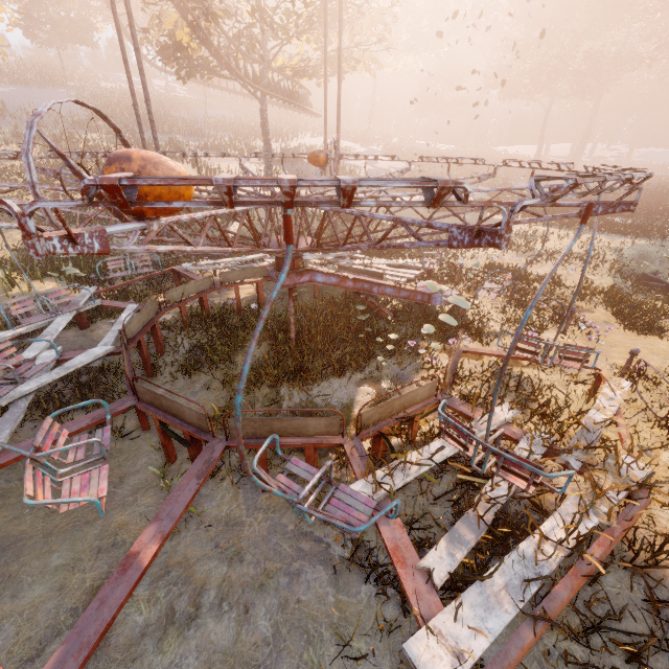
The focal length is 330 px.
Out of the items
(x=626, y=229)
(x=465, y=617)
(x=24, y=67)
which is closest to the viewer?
(x=465, y=617)

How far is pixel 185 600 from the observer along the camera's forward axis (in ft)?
12.0

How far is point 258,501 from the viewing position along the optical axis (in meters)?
4.88

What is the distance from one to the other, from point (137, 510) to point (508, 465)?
490cm

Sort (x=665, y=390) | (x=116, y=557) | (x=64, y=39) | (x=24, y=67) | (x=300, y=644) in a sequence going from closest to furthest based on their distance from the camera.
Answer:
(x=300, y=644)
(x=116, y=557)
(x=665, y=390)
(x=64, y=39)
(x=24, y=67)

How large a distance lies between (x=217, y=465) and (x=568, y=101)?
99470 mm

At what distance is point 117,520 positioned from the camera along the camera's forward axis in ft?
15.1

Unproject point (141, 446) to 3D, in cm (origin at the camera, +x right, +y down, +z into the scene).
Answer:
(-346, 202, 601)

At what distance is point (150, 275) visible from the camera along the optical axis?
1031cm

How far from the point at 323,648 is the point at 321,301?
8228 millimetres

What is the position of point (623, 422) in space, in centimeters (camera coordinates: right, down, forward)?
(432, 132, 500)

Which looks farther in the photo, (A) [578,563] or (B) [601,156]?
(B) [601,156]

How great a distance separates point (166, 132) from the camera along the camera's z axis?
36.9 metres

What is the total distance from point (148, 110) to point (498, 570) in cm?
1509

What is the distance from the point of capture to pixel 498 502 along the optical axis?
11.9ft

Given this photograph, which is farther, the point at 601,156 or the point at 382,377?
the point at 601,156

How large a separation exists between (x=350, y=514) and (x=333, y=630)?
4.54 feet

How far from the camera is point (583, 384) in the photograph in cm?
665

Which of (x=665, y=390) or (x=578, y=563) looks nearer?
(x=578, y=563)

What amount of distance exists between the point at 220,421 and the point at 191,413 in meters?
1.73

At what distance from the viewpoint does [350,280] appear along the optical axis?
7.52m

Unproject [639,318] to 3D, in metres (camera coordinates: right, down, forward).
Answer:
(8.60, -0.46, 9.45)

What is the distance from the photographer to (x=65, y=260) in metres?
14.6
